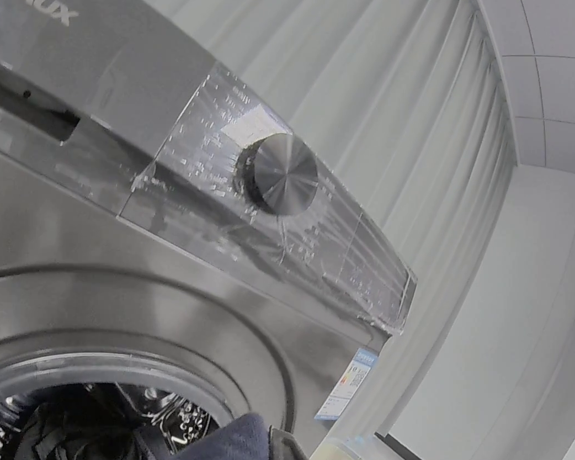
From this vantage point, how far off is the spot at [432, 407] in feet? Digits only. 6.3
What distance separates the spot at [486, 452] from the camera in feet? Digits only. 5.1
What distance separates the spot at [179, 54] from the camera in feet? Digits only. 0.5
